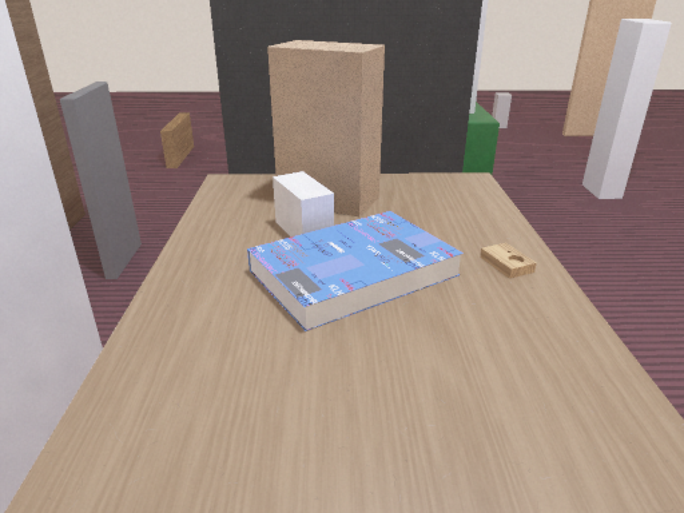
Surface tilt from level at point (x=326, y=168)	90°
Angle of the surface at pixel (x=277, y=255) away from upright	90°
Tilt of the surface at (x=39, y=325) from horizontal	90°
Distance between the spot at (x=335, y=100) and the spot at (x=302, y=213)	7 inches
